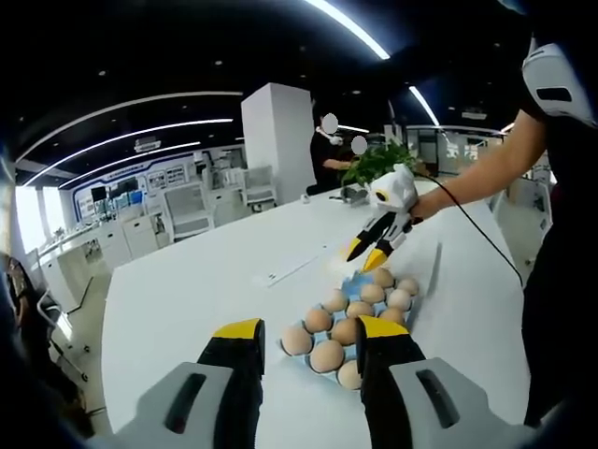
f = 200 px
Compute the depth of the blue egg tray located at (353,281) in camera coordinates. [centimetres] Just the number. 37.2
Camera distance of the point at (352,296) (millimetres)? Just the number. 315
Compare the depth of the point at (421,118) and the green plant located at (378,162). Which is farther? point at (421,118)
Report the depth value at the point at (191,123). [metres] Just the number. 3.986
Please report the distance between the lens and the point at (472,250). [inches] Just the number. 17.0
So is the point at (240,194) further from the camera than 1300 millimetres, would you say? yes
